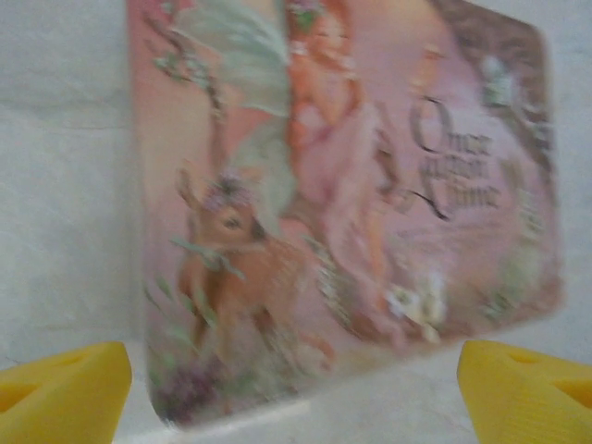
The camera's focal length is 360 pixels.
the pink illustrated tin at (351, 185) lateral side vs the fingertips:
right
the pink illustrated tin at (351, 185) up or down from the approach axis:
up
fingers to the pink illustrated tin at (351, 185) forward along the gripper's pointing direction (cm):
7.4
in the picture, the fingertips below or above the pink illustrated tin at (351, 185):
below
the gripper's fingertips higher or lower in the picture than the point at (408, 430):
higher
